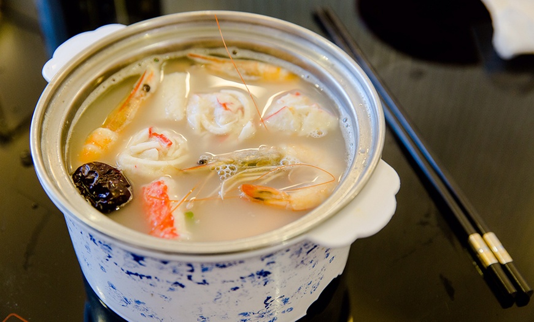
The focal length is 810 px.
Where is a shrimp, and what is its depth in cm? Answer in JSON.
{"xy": [273, 174], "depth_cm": 43.0}
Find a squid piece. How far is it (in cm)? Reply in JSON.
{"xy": [299, 116], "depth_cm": 45.0}
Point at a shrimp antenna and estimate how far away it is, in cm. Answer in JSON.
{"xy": [239, 72], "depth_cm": 47.7}
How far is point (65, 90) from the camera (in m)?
0.417
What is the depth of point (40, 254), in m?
0.450
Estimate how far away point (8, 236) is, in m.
0.456
